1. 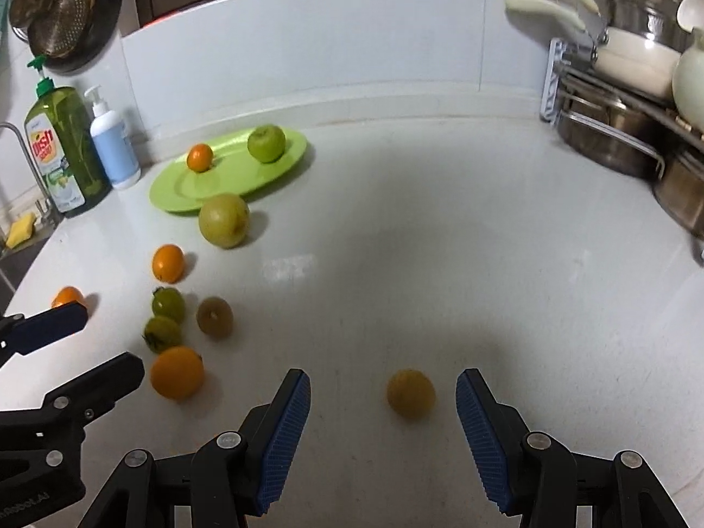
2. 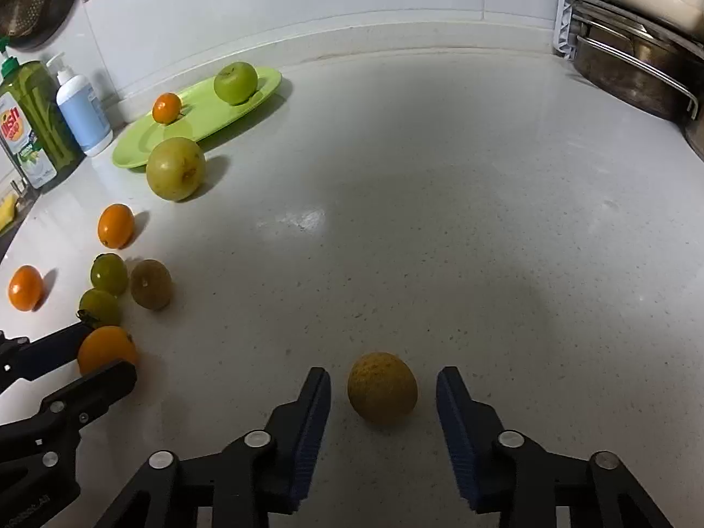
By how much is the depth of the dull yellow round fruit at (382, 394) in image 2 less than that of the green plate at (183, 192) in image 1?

252 millimetres

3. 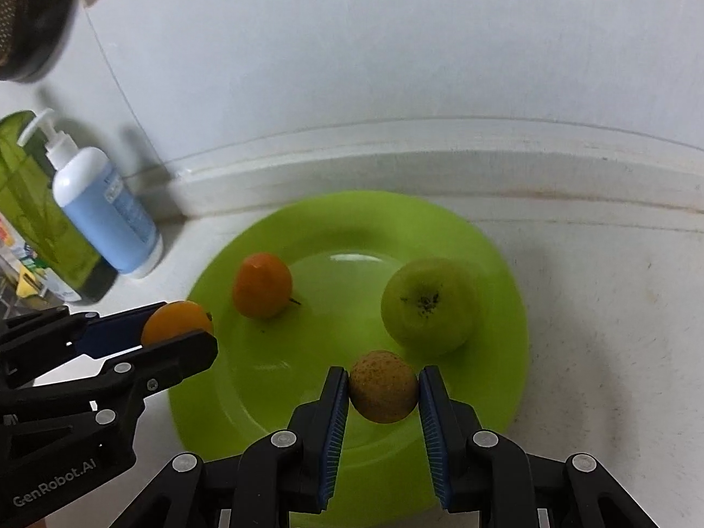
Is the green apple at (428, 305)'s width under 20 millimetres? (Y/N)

N

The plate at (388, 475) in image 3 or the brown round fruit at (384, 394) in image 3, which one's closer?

The brown round fruit

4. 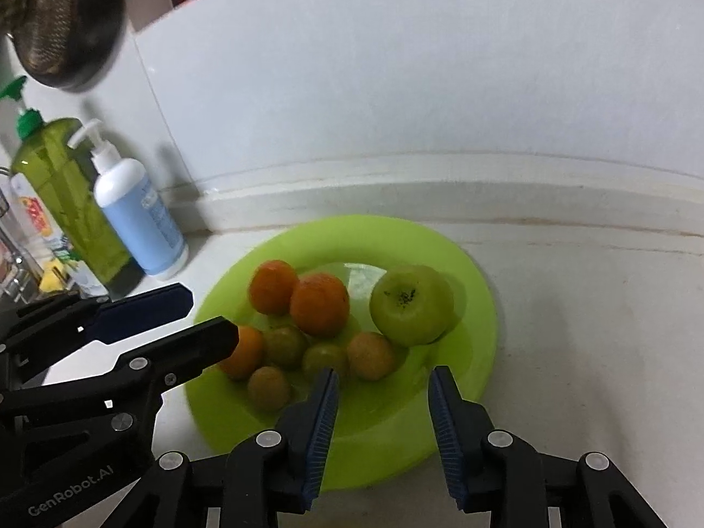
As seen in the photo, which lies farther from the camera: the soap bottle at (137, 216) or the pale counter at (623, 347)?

The soap bottle

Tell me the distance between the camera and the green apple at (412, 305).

Roughly 184 millimetres

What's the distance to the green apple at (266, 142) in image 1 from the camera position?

Roughly 365 millimetres

